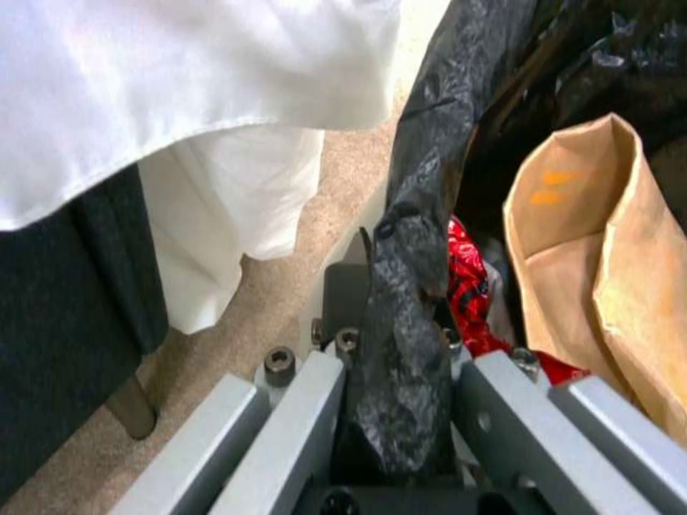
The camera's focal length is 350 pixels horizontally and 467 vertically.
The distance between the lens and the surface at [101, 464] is 13.3 inches.
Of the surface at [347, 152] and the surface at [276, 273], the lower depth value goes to the surface at [276, 273].
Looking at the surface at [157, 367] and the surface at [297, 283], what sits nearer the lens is the surface at [157, 367].
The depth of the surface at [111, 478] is 13.3 inches.
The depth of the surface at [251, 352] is 15.9 inches.
